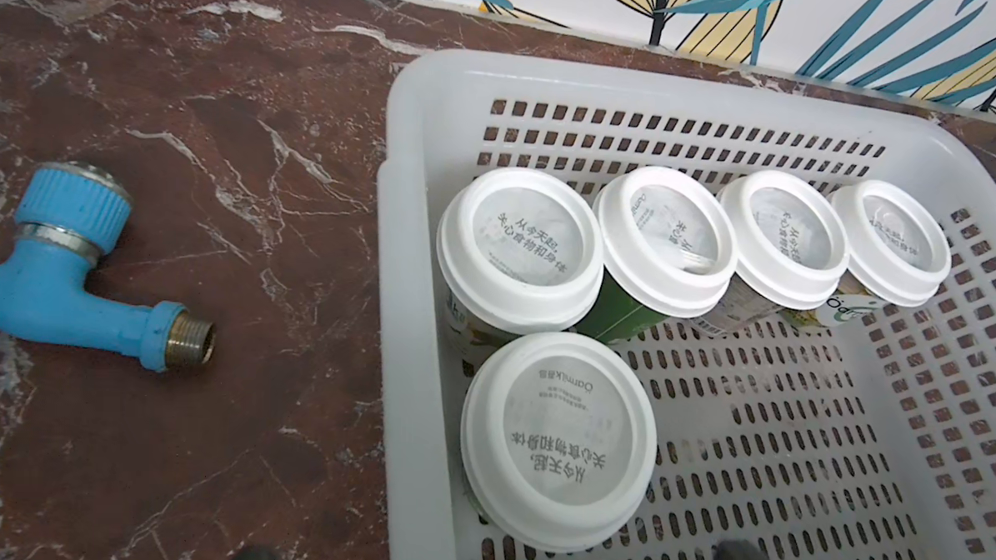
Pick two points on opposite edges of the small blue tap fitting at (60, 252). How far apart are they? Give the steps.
True span ≈ 7.1 cm
Edges: (54, 342), (68, 162)
Span in pixels = √((68 - 54)² + (342 - 162)²) = 181 px
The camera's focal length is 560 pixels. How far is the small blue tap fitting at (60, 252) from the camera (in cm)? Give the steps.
Depth = focal length · true span / span in pixels = 560 · 7.1 / 181 = 22.0 cm
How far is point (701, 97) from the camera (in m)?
0.28
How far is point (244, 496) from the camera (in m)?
0.23
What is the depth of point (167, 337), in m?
0.23
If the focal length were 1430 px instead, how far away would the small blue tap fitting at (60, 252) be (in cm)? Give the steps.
Depth = focal length · true span / span in pixels = 1430 · 7.1 / 181 = 56.1 cm
